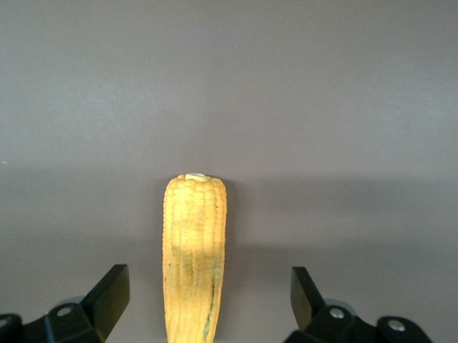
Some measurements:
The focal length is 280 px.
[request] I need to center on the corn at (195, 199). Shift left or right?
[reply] left
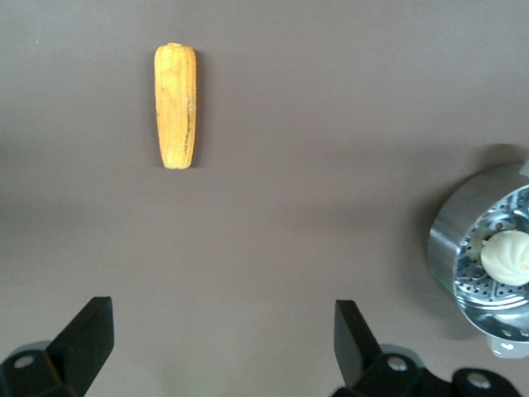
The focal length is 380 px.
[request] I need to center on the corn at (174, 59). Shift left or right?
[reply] left
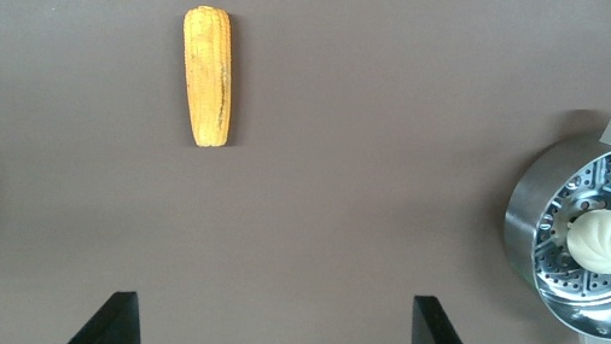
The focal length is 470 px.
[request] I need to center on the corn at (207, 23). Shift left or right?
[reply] left
